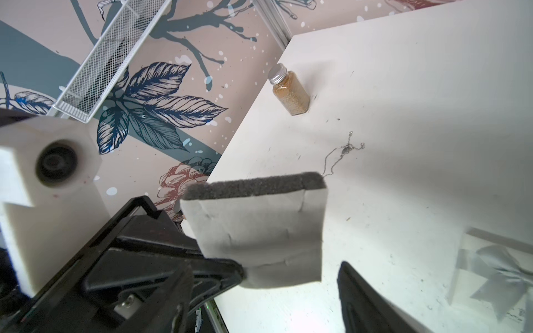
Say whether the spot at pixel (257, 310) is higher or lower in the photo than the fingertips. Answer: Lower.
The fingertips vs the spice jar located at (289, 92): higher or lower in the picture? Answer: Lower.
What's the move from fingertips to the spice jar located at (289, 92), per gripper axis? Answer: Right: 0.051m, up: 0.037m, forward: 0.371m.
